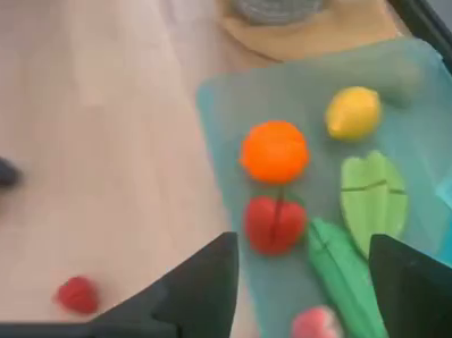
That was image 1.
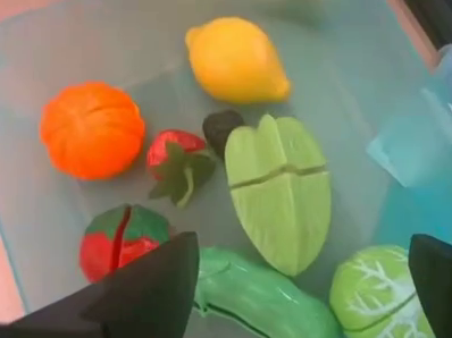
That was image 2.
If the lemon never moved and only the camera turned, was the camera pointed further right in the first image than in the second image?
no
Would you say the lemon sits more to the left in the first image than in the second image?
no
